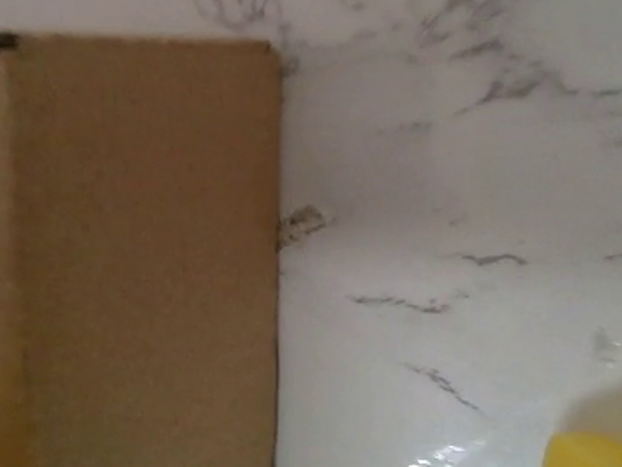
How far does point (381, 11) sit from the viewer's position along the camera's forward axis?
0.10 meters

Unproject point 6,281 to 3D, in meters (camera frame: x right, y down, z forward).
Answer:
(-0.036, 0.006, 0.080)

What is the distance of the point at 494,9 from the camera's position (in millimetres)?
92

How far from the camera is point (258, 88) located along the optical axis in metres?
0.11

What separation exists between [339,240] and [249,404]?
33 mm

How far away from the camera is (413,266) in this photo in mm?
106

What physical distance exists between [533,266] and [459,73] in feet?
0.09

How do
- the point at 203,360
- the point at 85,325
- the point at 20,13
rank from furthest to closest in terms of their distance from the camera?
the point at 20,13, the point at 203,360, the point at 85,325

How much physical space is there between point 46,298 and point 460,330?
0.190ft

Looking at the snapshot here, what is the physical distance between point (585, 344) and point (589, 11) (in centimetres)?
4.2

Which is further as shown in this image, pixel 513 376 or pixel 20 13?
pixel 20 13

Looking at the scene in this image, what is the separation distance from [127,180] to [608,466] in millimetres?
67

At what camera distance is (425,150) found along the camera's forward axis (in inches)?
4.00

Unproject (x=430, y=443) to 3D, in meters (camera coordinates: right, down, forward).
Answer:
(0.018, 0.032, 0.110)

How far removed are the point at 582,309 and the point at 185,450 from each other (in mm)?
61

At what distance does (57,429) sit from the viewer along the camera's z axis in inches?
3.40

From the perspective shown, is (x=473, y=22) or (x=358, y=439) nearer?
(x=473, y=22)

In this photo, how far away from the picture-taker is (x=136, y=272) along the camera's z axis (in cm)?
9.4

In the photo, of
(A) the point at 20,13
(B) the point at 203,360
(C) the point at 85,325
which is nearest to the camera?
(C) the point at 85,325

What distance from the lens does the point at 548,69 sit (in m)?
0.09

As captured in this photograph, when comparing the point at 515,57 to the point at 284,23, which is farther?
the point at 284,23

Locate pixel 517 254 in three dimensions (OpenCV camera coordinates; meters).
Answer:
(0.027, 0.003, 0.097)

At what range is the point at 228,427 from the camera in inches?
4.57
